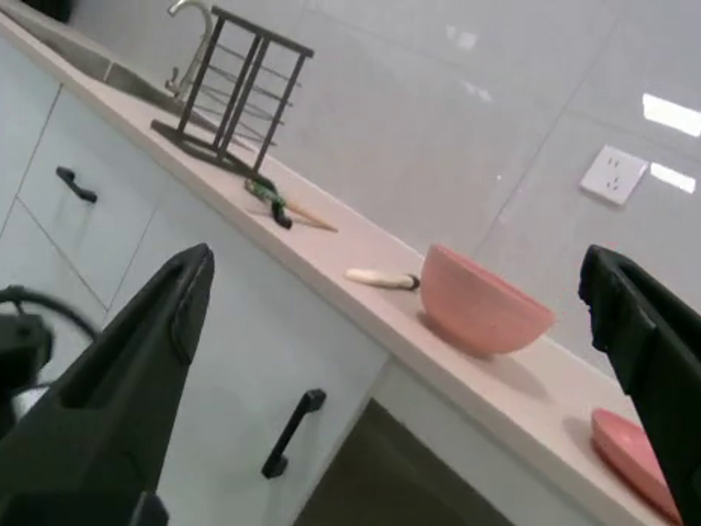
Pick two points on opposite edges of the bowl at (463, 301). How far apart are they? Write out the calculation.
True size ≈ 12.3 cm
Endpoints: (422, 277), (531, 343)
Size in pixels = √((531 − 422)² + (343 − 277)²) = 127 px
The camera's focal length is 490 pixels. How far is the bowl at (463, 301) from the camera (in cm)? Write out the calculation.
Distance from the camera = focal length × true size / size in pixels = 490 × 12.3 / 127 = 47.5 cm
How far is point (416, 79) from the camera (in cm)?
114.6
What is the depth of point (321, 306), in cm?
48.0
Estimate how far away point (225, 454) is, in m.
0.526
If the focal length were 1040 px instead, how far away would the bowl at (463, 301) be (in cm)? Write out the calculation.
Distance from the camera = focal length × true size / size in pixels = 1040 × 12.3 / 127 = 100.7 cm
